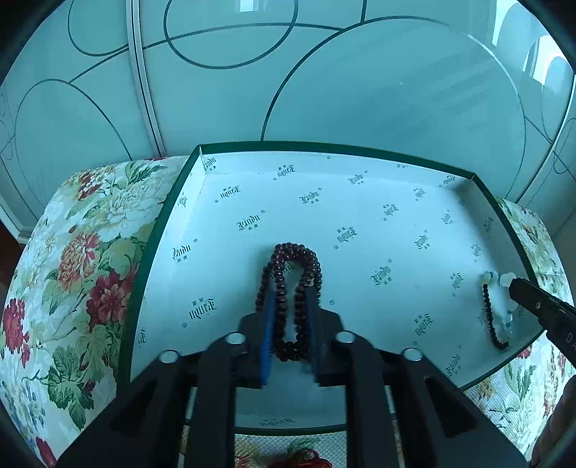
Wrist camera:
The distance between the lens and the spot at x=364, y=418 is 1.5 in.
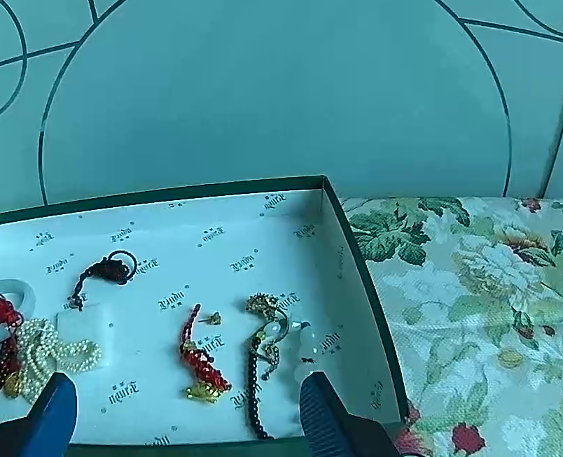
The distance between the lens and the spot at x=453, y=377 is 9.4 in.
